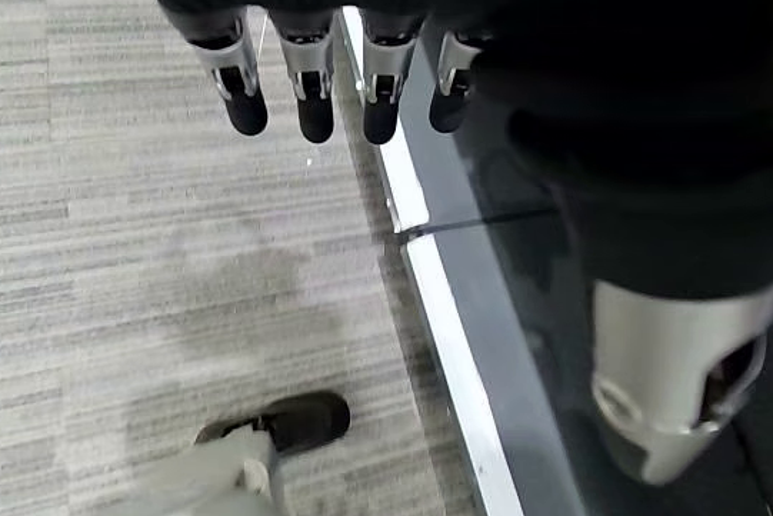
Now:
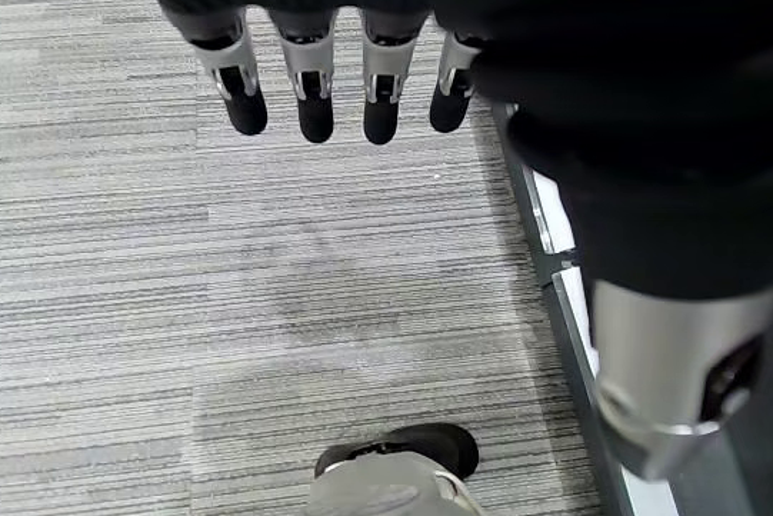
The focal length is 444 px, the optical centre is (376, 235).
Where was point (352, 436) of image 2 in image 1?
[233, 414]
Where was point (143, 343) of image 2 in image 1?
[3, 349]
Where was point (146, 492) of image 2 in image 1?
[19, 496]
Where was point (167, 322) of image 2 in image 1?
[29, 325]
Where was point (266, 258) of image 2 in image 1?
[139, 250]
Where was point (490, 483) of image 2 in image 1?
[363, 436]
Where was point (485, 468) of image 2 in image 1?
[357, 423]
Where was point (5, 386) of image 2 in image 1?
out of view
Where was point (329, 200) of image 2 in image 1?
[200, 190]
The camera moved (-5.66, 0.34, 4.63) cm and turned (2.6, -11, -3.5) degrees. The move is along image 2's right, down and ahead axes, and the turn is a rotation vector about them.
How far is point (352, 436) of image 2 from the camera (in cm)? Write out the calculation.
Match in image 1: (233, 414)
Lens distortion: small
With the camera's turn undone = (233, 414) rotated by (-2.6, 11, 3.5) degrees = (310, 423)
Shift in x = 310 - 352 = -42 px
Pixels from centre = 310 - 376 = -66 px
Depth = (focal length × move right - pixels from centre × move ahead) / shift = (444 × (-5.66) - (-66) × 4.63) / (-42) = (-2513.04 - (-305.58)) / (-42) = -2207.46 / (-42) = 52.6 cm
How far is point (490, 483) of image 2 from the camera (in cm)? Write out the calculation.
Match in image 1: (363, 436)
Lens distortion: small
With the camera's turn undone = (363, 436) rotated by (-2.6, 11, 3.5) degrees = (436, 465)
Shift in x = 436 - 490 = -54 px
Pixels from centre = 436 - 376 = 60 px
Depth = (focal length × move right - pixels from centre × move ahead) / shift = (444 × (-5.66) - 60 × 4.63) / (-54) = (-2513.04 - 277.8) / (-54) = -2790.84 / (-54) = 51.7 cm
